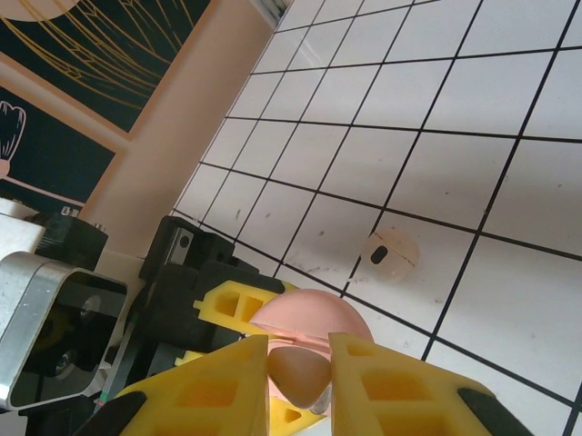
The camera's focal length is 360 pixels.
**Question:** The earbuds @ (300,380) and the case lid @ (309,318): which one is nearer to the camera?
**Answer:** the earbuds

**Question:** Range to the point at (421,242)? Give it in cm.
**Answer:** about 34.6 cm

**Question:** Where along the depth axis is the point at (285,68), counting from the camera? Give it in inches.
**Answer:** about 24.9 in

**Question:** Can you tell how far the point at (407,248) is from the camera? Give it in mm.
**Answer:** about 335 mm

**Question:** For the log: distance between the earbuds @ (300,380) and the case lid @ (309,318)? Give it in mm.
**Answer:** about 30 mm

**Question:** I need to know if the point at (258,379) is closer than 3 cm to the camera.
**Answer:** nope

